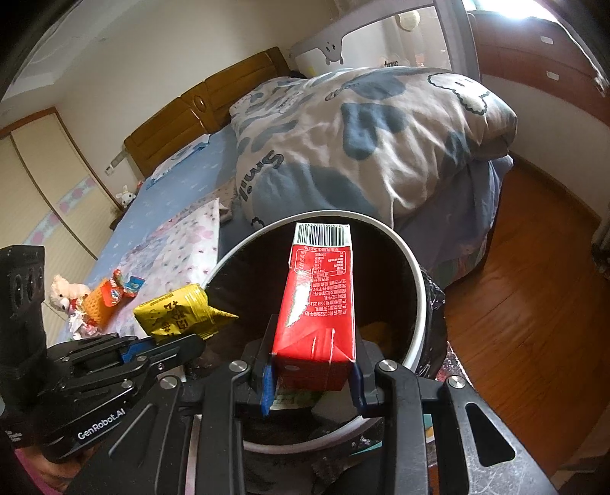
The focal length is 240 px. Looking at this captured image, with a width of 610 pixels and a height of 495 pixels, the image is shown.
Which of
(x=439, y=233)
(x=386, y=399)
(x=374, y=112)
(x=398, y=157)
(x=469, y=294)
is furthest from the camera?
(x=469, y=294)

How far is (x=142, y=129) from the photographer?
1.601 meters

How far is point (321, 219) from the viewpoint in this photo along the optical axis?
0.216m

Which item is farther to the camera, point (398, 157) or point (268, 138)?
point (268, 138)

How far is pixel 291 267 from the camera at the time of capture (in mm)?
113

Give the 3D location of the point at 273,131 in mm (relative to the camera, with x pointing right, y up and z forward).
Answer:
(-85, 301, 482)

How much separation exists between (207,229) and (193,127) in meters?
2.111

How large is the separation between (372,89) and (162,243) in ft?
1.671

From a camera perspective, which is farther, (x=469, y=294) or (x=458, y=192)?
(x=469, y=294)

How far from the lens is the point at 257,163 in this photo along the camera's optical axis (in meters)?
0.425

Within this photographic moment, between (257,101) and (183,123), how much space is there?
847 millimetres

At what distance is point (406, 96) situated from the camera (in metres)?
0.301

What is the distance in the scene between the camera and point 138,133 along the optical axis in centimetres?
161.6

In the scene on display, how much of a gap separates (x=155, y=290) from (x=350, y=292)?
0.306 metres

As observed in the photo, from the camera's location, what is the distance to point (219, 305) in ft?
0.739

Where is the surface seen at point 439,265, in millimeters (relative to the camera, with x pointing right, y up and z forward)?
(341, -12, 553)

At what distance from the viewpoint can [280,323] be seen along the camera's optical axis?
9.0 cm

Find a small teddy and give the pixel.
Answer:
(65,293)
